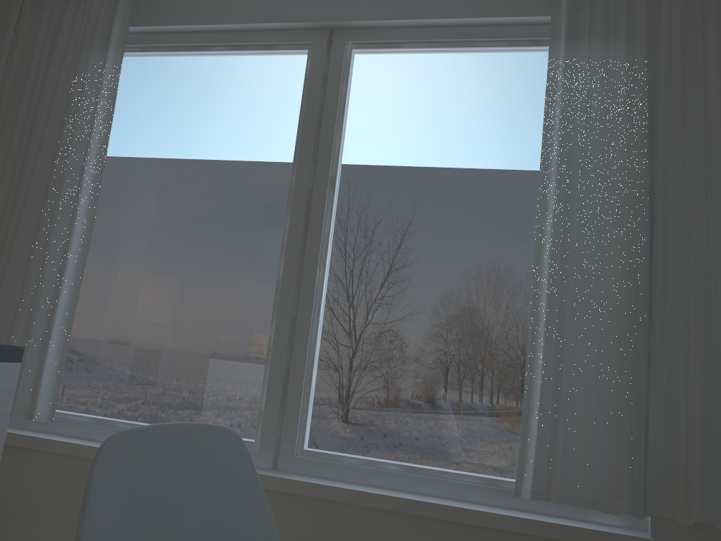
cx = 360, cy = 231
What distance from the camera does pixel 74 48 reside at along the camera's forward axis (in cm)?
300

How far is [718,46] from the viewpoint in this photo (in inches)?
91.1

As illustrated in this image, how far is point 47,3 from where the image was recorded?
3097mm

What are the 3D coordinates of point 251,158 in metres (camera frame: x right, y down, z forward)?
(-0.50, -0.33, 2.83)

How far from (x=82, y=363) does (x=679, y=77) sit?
274 centimetres

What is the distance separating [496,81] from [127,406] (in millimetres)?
2114

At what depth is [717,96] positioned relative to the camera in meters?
2.27

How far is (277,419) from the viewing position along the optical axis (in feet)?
8.22

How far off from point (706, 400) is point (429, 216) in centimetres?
118

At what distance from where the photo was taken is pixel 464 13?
264cm

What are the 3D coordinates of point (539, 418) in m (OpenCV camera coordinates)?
(0.61, 0.64, 2.14)

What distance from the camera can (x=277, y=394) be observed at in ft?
8.30

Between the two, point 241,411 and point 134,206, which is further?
point 134,206

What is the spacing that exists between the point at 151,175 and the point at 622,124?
2055 millimetres

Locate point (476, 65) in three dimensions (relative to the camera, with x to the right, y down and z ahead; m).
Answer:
(0.50, -0.71, 2.68)

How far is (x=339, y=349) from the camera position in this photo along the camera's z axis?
8.35 ft

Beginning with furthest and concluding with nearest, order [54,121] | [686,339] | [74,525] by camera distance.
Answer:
[54,121], [74,525], [686,339]

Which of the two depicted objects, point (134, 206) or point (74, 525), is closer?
point (74, 525)

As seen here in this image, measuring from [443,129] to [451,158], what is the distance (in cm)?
14

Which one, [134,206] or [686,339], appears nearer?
[686,339]

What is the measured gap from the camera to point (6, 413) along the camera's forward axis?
60.9 inches

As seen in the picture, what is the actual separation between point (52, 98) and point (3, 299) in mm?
967

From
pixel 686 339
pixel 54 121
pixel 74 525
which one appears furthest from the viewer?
pixel 54 121
